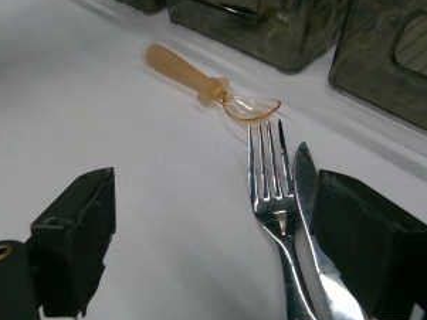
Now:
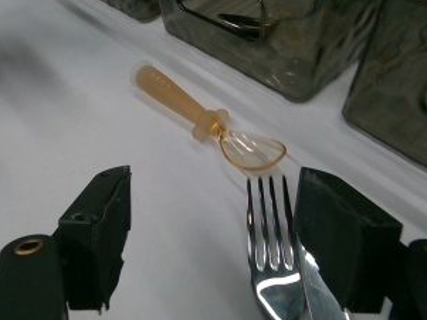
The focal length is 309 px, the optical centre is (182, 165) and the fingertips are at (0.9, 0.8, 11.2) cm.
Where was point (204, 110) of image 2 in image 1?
[207, 78]
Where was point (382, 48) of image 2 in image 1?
[358, 14]
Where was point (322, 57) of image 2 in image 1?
[310, 30]
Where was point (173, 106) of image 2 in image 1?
[179, 78]
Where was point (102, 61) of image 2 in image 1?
[112, 45]
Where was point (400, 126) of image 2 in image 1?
[379, 87]
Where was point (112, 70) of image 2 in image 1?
[122, 53]
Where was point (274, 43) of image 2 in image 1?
[268, 21]
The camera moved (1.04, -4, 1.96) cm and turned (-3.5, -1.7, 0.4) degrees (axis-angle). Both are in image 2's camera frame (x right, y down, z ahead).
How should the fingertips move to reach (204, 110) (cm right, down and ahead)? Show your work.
Match in image 1: (207, 78)
Lens distortion: small
With the camera's turn undone = (207, 78) rotated by (3.5, 1.7, -0.4) degrees = (216, 57)
Disparity in y = 57 - 110 = -53 px
Pixels from centre = 57 - 165 = -108 px
Depth = (focal length * move down - pixels from centre * move ahead) / disparity = (309 * (-4) - (-108) * 1.96) / (-53) = (-1236 - (-211.68)) / (-53) = -1024.32 / (-53) = 19.3 cm
Right of the camera = (x - centre x) * depth / focal length = (204 - 182) * 19.3 / 309 = 1.4 cm
Down from the camera = (y - centre y) * depth / focal length = (110 - 165) * 19.3 / 309 = -3.4 cm
Offset = (right, down, depth) - fingertips = (1.4, -3.4, 19.3) - (0.9, 0.8, 11.2) = (0.5, -4.2, 8.1) cm
Would closing now pinch that exact spot? no
